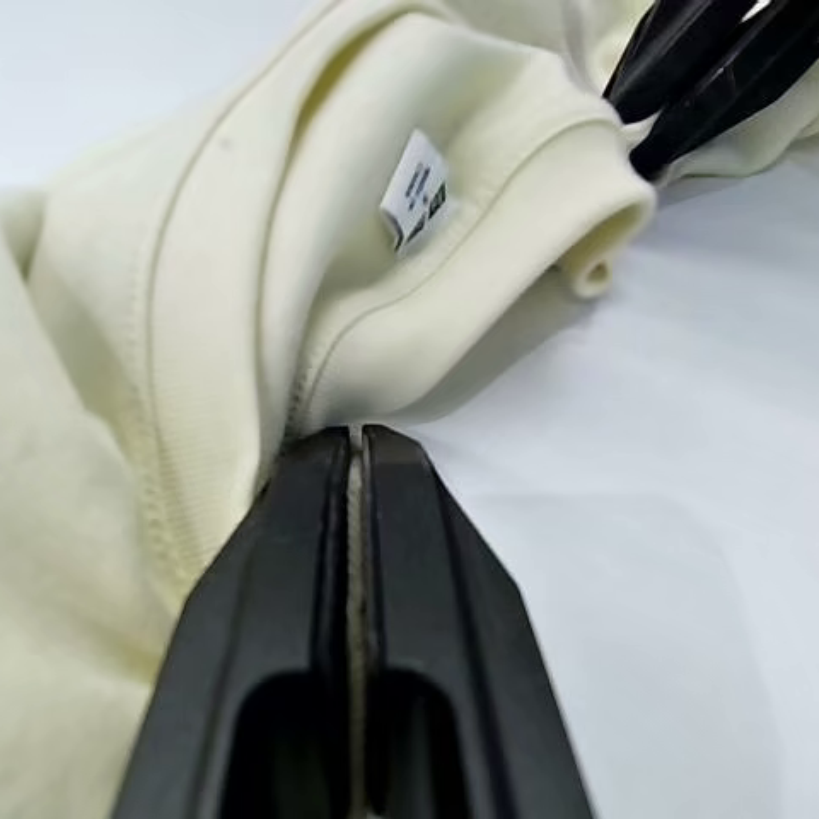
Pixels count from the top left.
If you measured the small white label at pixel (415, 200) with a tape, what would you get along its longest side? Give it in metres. 0.021 m, roughly.
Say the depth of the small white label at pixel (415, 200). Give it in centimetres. Close to 9.8 cm.
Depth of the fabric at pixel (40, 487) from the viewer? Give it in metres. It's about 0.076 m away.
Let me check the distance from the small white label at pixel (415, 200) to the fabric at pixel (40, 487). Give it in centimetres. Approximately 8.0 cm.
